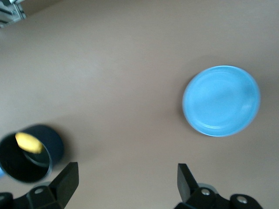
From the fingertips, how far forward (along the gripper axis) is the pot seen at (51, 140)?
34.2 centimetres
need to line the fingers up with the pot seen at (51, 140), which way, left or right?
left
